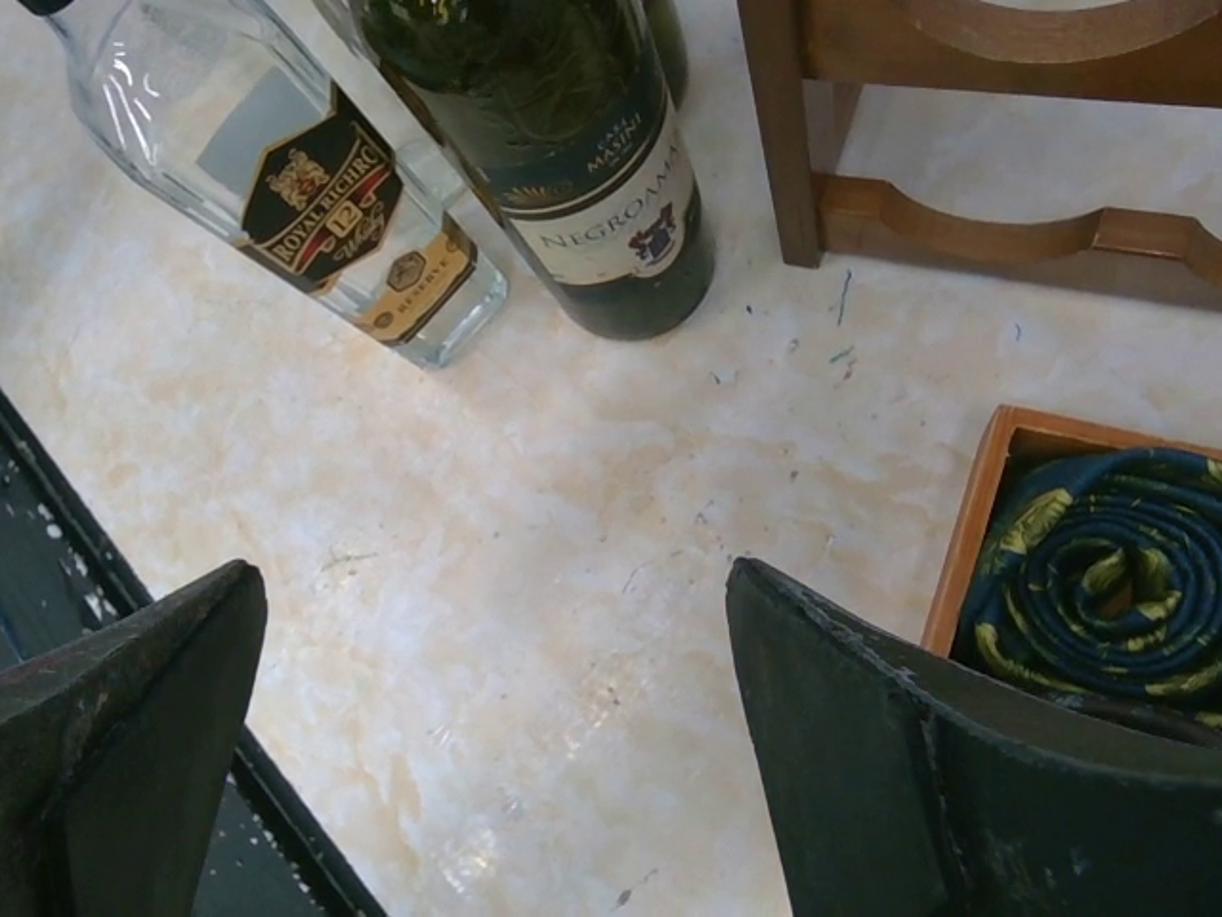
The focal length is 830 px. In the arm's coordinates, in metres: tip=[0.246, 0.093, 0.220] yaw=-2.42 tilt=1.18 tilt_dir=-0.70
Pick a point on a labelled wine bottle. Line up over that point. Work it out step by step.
Labelled wine bottle: at (587, 172)
Spot straight below the gripper: (684, 647)
Offset right in the picture ≈ 0.000 m
Offset up in the picture ≈ 0.136 m
Picture right, in the arm's axes = (cos(yaw), sin(yaw)) = (cos(-2.42), sin(-2.42)) = (-0.751, -0.661)
Picture up, in the arm's axes = (-sin(yaw), cos(yaw)) = (0.661, -0.751)
Move = offset right × picture right + offset up × picture up = 0.000 × (-0.751, -0.661) + 0.136 × (0.661, -0.751) = (0.090, -0.102) m
New position = tip + move = (0.246, 0.093) + (0.090, -0.102) = (0.336, -0.009) m
Distance to move = √(0.090² + (-0.102)²) = 0.136 m
Lined up already (within 0.02 m)? 0.136 ≥ 0.02, so no
